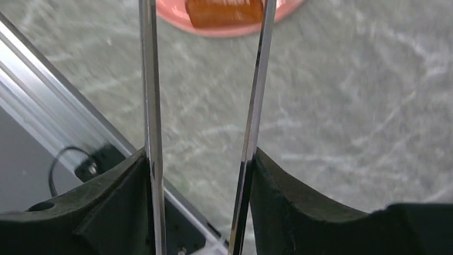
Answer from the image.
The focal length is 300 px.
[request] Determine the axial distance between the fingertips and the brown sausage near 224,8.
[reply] I'd say 17.9 centimeters.
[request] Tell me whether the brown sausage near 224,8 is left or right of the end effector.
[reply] Easy: right.
